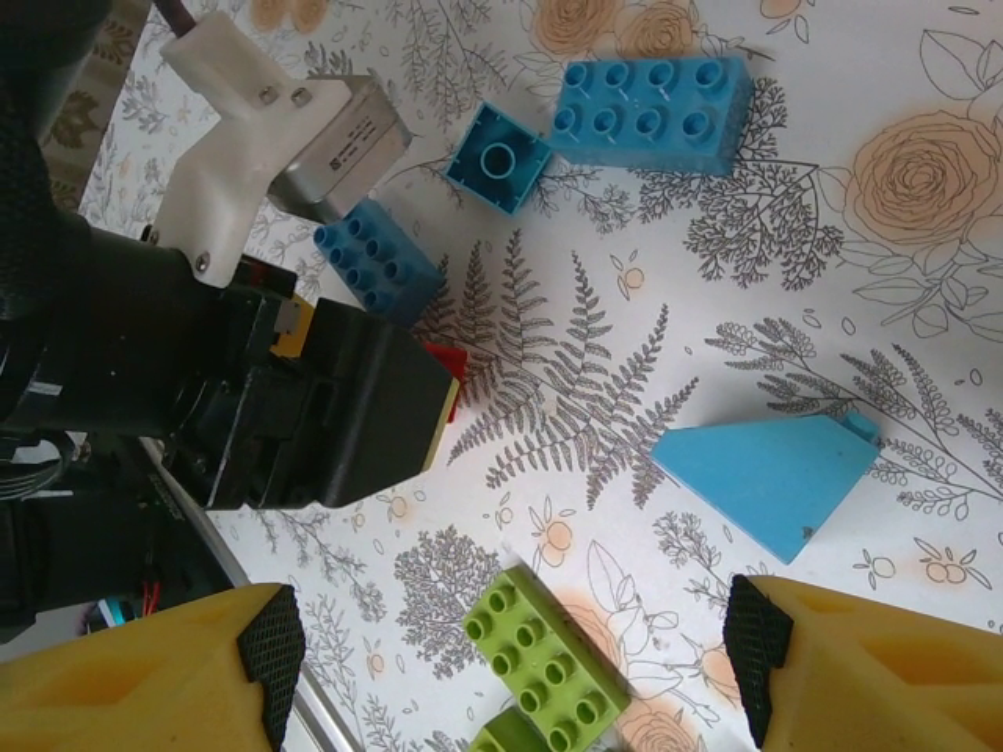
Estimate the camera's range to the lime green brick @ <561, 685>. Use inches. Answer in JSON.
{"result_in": 8.3}

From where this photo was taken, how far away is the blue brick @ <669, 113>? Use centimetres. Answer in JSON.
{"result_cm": 20.0}

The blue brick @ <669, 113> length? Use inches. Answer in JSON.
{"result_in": 2.6}

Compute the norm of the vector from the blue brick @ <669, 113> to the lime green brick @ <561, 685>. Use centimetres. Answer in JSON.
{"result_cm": 19.7}

